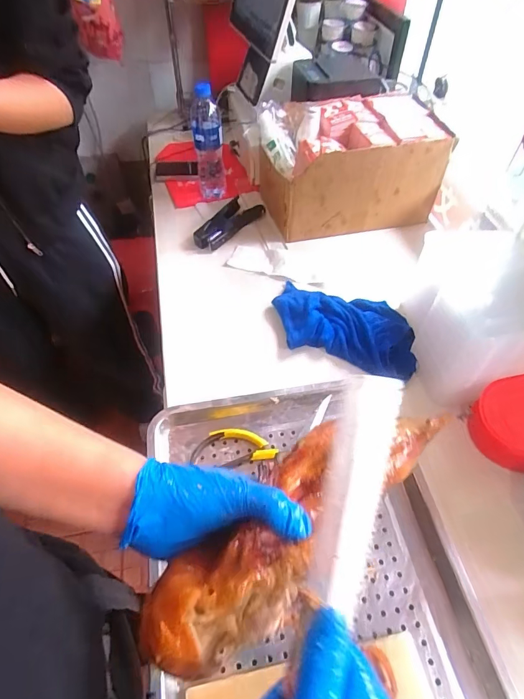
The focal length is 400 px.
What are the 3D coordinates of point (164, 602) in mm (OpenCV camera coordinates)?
(-62, 162, 260)

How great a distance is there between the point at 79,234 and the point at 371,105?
2.179 ft

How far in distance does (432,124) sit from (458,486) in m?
0.669

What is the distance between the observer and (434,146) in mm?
743

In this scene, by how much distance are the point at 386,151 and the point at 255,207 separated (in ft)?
0.965

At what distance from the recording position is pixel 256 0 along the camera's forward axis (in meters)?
0.920

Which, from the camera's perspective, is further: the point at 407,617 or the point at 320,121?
the point at 320,121

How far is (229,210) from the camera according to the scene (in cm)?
91.3

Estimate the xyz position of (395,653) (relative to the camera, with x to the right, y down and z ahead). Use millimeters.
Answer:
(132, 300, 400)

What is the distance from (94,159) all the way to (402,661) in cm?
159.0

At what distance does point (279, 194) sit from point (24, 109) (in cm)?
45.4

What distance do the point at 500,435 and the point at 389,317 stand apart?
0.841 feet

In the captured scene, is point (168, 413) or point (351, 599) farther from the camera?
point (168, 413)

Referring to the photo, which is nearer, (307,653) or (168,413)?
(307,653)

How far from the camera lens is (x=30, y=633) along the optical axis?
216 mm

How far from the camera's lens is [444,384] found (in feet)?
1.892

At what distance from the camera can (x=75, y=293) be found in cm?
87.6

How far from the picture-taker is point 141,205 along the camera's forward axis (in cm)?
155.7

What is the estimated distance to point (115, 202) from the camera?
152.3cm

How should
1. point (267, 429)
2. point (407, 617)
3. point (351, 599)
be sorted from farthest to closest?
point (267, 429)
point (407, 617)
point (351, 599)

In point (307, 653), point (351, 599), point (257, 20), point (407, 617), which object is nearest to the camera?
point (307, 653)

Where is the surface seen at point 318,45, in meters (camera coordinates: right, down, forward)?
(0.140, -0.748, 0.996)

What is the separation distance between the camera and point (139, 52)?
116.3 centimetres
